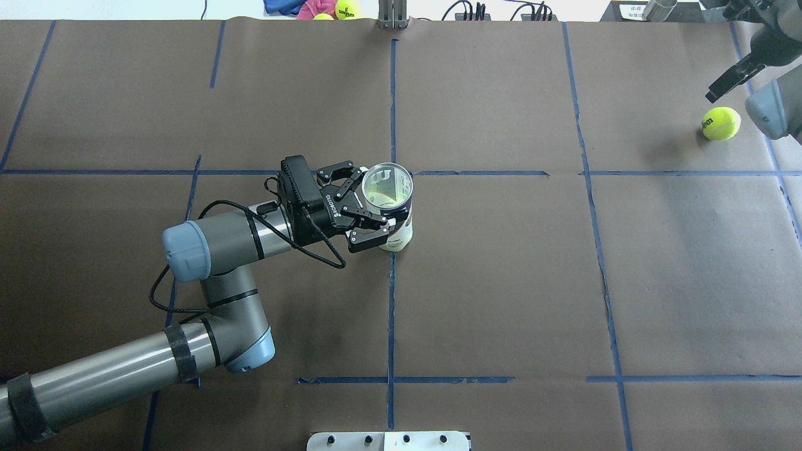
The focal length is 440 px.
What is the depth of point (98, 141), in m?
0.914
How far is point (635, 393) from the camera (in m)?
0.753
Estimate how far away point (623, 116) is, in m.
0.945
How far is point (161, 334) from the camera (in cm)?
60.4
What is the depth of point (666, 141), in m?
0.932
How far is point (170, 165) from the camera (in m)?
0.897
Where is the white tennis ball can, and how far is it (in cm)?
(388, 188), 74.0 cm
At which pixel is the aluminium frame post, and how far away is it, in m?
(392, 14), 0.990 m
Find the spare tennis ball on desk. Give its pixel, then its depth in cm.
(345, 9), 112.1 cm
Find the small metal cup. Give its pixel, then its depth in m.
(654, 10), 1.075 m
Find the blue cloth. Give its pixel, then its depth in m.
(289, 7), 1.172 m
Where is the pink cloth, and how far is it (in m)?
(310, 9), 1.160 m
